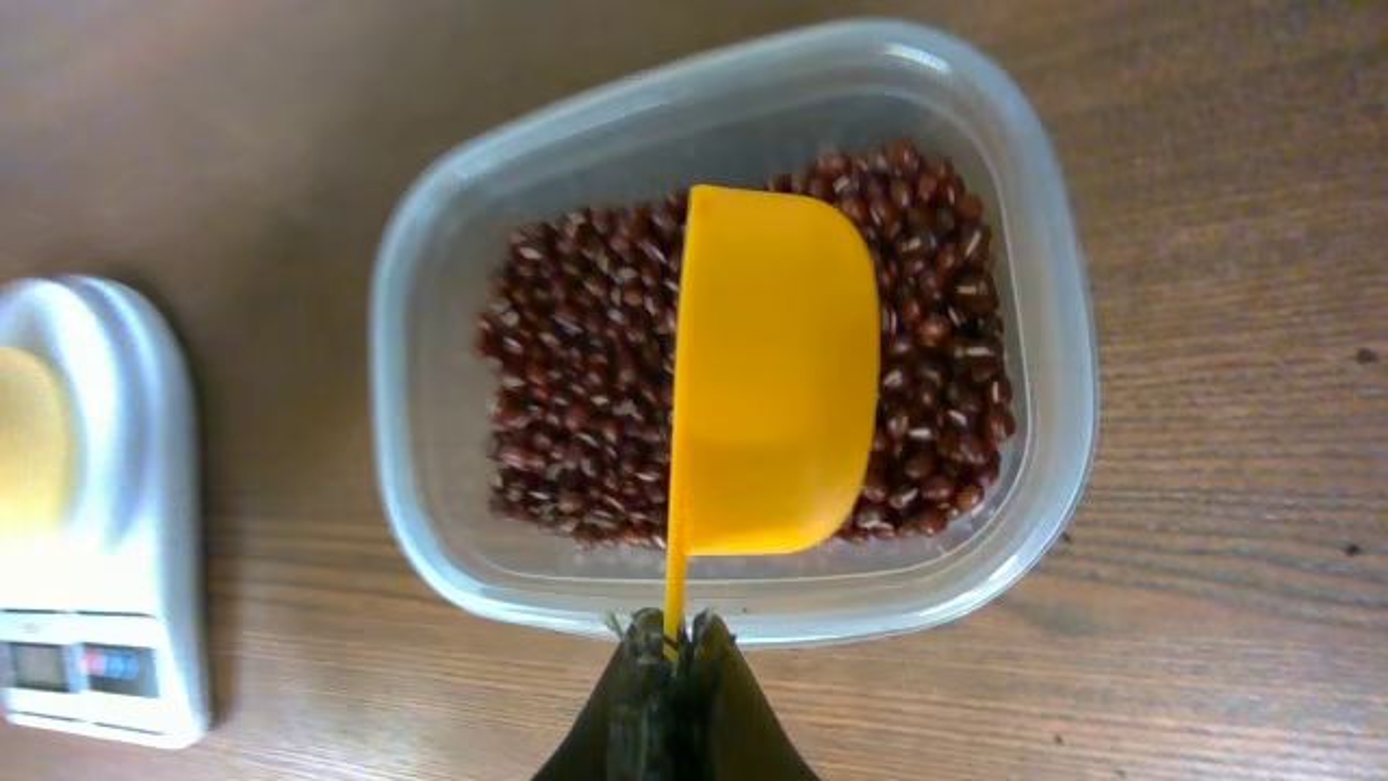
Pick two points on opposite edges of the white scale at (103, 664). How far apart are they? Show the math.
Real span ~ 21.5 cm
Edges: (105, 280), (105, 736)
Apparent span = 736 - 280 = 456 px
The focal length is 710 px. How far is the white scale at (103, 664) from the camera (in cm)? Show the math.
Distance = focal length * real span / apparent span = 710 * 21.5 / 456 = 33.5 cm
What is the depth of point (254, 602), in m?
0.312
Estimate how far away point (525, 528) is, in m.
0.189
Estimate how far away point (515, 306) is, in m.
0.195
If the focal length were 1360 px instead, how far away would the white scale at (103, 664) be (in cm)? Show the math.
Distance = focal length * real span / apparent span = 1360 * 21.5 / 456 = 64.1 cm
